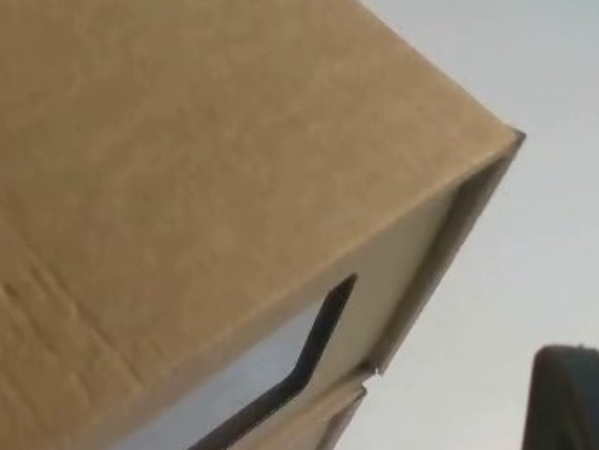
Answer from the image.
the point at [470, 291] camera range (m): 0.645
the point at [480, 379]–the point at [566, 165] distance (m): 0.196
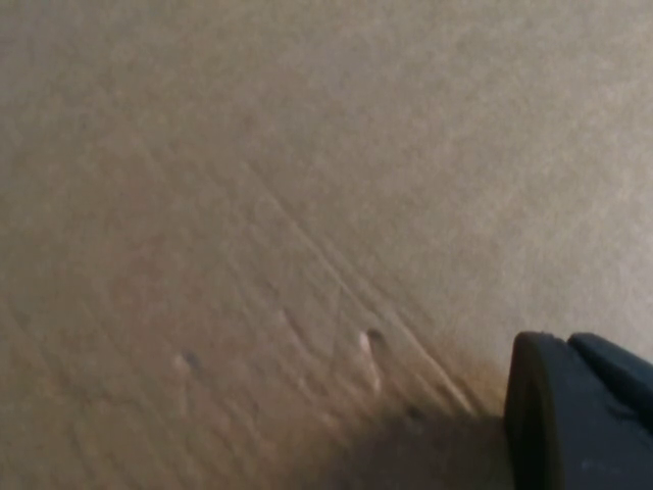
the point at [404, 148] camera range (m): 0.173
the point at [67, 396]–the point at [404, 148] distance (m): 0.106
